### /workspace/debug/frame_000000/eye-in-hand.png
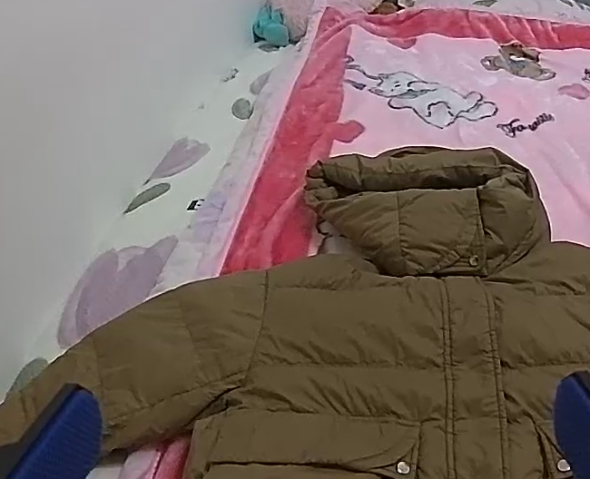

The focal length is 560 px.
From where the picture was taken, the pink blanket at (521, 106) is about 1.13 m away.
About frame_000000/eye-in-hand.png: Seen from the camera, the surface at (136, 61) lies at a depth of 1.03 m.
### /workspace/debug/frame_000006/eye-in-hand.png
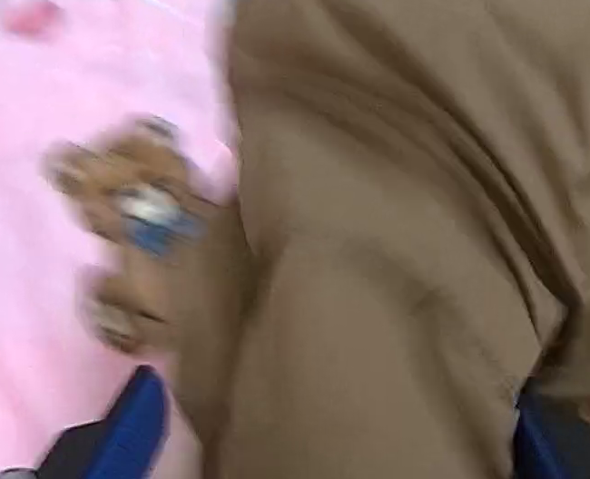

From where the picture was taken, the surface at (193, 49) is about 0.61 m away.
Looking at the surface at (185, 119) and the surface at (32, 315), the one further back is the surface at (185, 119).
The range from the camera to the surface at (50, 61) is 0.54 m.
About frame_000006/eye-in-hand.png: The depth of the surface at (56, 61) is 0.54 m.
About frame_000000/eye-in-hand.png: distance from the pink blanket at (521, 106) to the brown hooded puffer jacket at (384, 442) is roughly 0.90 m
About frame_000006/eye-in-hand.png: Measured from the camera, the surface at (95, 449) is 0.08 m away.
